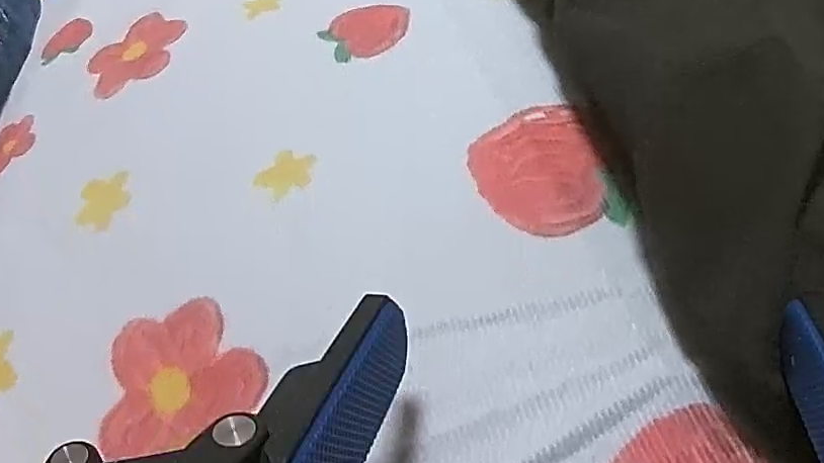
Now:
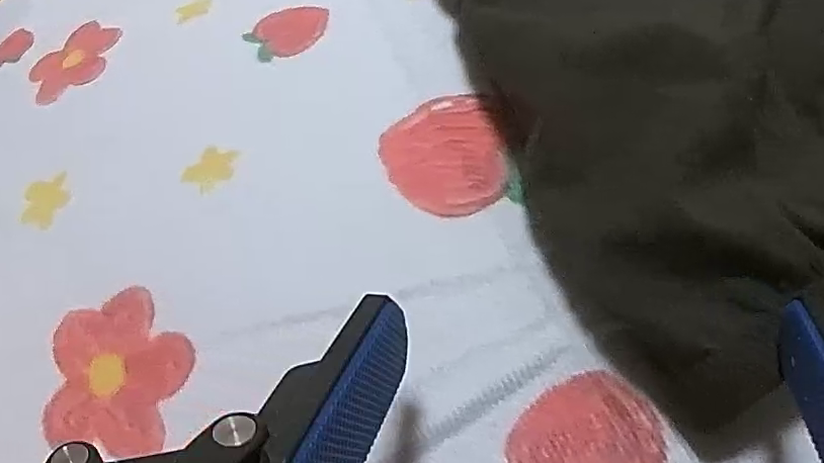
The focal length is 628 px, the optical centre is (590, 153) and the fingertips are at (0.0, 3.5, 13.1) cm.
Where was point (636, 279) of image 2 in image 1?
[726, 302]
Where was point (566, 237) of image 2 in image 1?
[665, 259]
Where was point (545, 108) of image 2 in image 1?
[638, 121]
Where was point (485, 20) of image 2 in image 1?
[574, 24]
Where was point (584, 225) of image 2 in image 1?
[680, 246]
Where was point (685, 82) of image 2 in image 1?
[772, 90]
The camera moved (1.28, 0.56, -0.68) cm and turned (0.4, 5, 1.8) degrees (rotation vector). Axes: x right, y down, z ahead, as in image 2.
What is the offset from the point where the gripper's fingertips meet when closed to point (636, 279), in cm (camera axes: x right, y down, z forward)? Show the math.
In image 1: (726, 302)
Lens distortion: too large to triangulate
Estimated depth ≈ 13.7 cm
Right of the camera = (x - centre x) * depth / focal length = (636 - 590) * 13.7 / 628 = 1.0 cm
Down from the camera = (y - centre y) * depth / focal length = (279 - 153) * 13.7 / 628 = 2.7 cm
From the fingertips = (right, down, depth) - fingertips = (1.0, 2.7, 13.7) - (0.0, 3.5, 13.1) = (1.0, -0.8, 0.6) cm
Would closing now pinch that exact spot? maybe
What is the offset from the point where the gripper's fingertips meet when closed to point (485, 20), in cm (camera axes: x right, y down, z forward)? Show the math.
In image 1: (574, 24)
Lens distortion: too large to triangulate
Estimated depth ≈ 18.7 cm
Right of the camera ≈ -3.2 cm
Down from the camera ≈ -4.1 cm
From the fingertips = (right, down, depth) - fingertips = (-3.2, -4.1, 18.7) - (0.0, 3.5, 13.1) = (-3.2, -7.6, 5.6) cm
Would closing now pinch that exact spot? no
